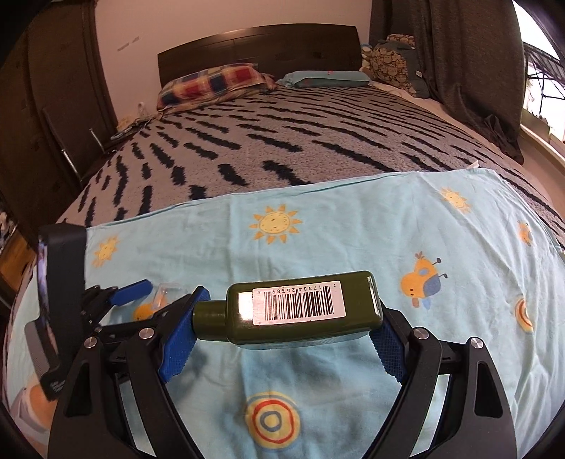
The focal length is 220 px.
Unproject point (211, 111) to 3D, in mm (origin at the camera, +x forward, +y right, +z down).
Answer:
(913, -344, -572)

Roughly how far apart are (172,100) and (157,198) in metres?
0.982

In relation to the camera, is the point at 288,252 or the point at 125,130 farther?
the point at 125,130

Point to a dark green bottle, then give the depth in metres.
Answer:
[304,308], 0.078 metres

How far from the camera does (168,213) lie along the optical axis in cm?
32.0

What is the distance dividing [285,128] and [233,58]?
3.778 ft

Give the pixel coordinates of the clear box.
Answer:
(165, 294)

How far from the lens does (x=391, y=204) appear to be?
0.882ft

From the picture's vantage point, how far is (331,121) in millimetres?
556

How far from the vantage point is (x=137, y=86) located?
3.778ft

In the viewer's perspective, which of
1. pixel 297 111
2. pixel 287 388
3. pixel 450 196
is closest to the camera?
pixel 287 388

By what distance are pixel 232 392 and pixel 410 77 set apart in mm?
1541

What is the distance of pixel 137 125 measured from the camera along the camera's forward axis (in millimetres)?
1226

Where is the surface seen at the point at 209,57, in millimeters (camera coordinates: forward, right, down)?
(1109, -501, -1198)

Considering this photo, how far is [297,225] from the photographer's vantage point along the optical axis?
261 mm

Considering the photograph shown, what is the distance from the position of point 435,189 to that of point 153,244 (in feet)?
1.437

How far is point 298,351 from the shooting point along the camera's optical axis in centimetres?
15.3

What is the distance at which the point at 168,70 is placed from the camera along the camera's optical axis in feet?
3.623

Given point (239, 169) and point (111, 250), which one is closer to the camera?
point (111, 250)
